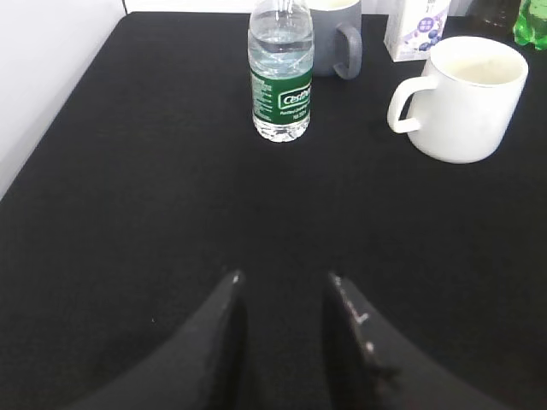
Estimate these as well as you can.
- range to the surface at (261, 285): 31.6 centimetres
- range to the surface at (214, 207): 36.9 centimetres
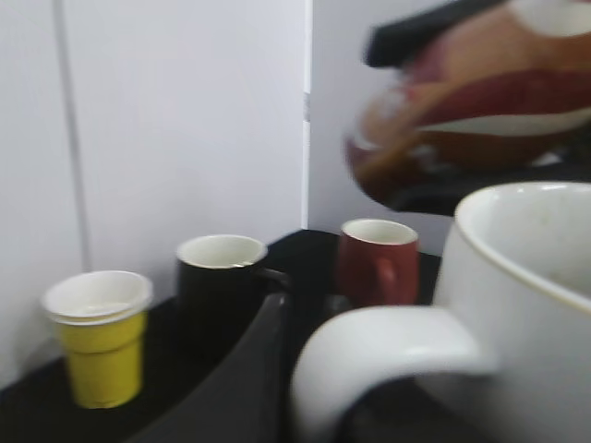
- range to the black mug at (225, 293): 40.3 centimetres
- range to the red mug at (377, 262): 48.5 centimetres
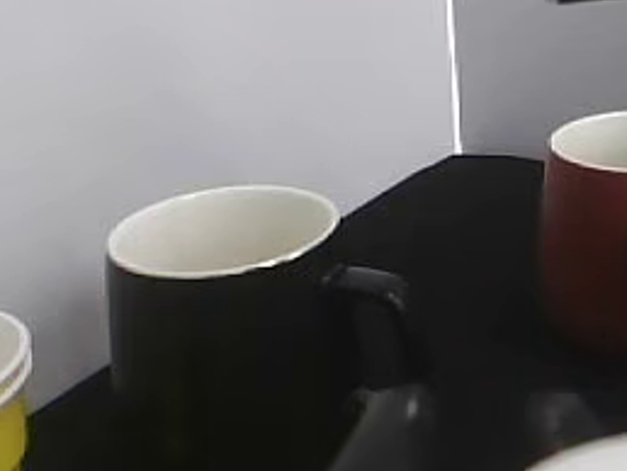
- range to the surface at (154, 372): 41.8 centimetres
- range to the surface at (448, 35): 76.3 centimetres
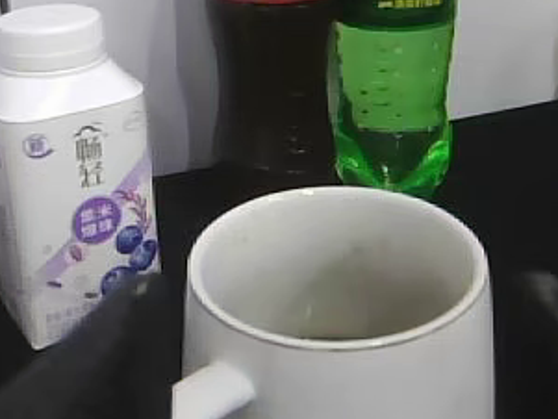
- range to the surface at (75, 186): 34.3 centimetres
- range to the surface at (138, 191): 36.1 centimetres
